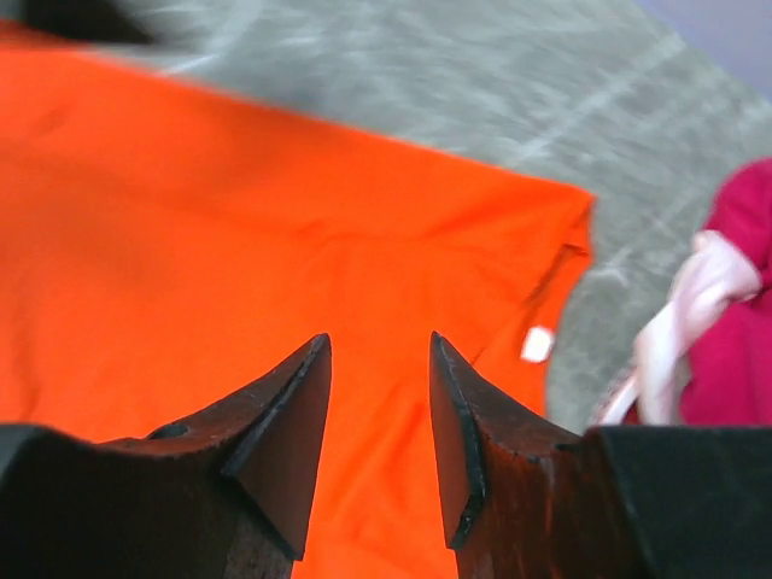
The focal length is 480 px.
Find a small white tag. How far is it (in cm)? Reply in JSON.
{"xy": [539, 340], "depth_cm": 38.1}
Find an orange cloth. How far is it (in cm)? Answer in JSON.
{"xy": [191, 229], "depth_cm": 39.2}
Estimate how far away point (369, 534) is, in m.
0.377
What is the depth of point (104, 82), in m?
0.401
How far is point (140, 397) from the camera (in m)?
0.389
